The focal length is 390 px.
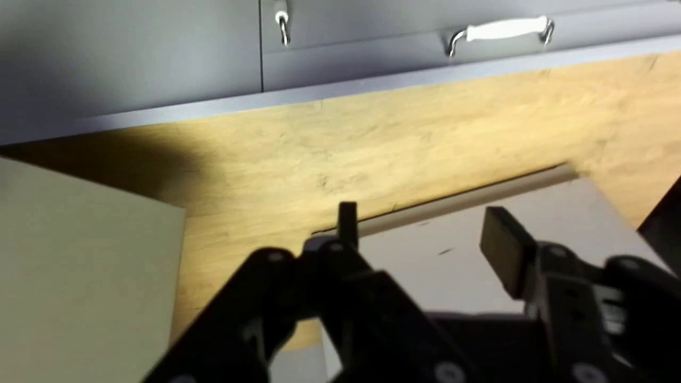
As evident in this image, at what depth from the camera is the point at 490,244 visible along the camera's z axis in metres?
0.161

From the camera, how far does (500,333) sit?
91mm

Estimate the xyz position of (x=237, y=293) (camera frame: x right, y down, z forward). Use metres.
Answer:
(-0.027, 0.025, 0.099)

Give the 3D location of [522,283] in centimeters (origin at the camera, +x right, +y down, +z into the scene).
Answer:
(6.2, 3.1, 13.4)

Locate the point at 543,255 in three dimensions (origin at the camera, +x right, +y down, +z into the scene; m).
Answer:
(0.063, 0.020, 0.123)

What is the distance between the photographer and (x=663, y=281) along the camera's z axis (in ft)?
0.359

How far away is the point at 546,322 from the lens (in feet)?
0.294

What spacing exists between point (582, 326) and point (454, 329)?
27 mm

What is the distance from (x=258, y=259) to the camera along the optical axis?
11.4cm

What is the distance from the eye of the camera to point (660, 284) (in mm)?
108

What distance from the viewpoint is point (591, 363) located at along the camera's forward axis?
72 millimetres

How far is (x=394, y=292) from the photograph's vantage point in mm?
95

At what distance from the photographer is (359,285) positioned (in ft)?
0.318
